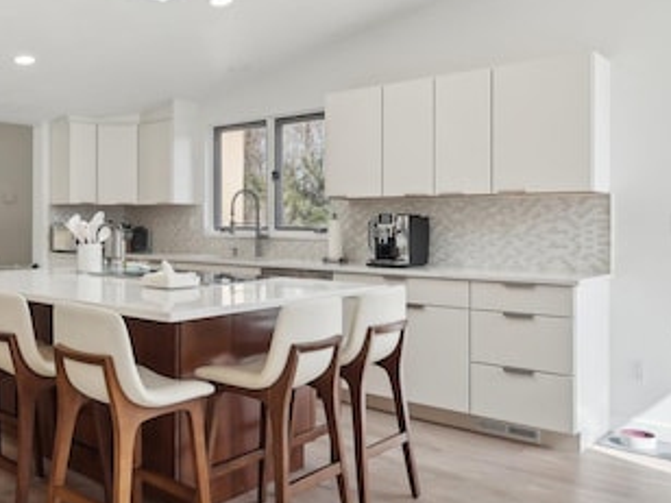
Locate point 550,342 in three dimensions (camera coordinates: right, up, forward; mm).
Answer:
(1055, -462, 3842)

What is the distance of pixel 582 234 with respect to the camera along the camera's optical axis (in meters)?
4.32

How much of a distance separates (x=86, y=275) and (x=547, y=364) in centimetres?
242

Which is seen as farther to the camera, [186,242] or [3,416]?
[186,242]

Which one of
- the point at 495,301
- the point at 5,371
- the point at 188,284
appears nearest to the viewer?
the point at 5,371

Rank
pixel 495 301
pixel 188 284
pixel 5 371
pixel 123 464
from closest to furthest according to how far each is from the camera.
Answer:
pixel 123 464, pixel 5 371, pixel 188 284, pixel 495 301

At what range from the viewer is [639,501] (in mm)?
3228

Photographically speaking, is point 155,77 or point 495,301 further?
point 155,77

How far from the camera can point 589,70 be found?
3.93 meters

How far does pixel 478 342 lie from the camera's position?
4.02 metres

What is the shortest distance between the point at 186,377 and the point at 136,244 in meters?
4.00

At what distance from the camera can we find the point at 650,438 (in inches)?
161

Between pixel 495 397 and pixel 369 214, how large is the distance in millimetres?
1642

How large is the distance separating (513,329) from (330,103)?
193 cm

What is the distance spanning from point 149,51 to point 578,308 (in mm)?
3128

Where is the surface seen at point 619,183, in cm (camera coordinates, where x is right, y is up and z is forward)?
(154, 39, 424)

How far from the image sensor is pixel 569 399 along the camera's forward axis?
3796mm

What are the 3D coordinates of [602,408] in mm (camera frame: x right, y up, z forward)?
(1409, -854, 4188)

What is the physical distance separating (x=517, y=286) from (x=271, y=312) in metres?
1.54

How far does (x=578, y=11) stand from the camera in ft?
14.0

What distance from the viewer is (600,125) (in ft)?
13.4

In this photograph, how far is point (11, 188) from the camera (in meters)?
5.65

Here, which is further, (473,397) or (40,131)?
(40,131)
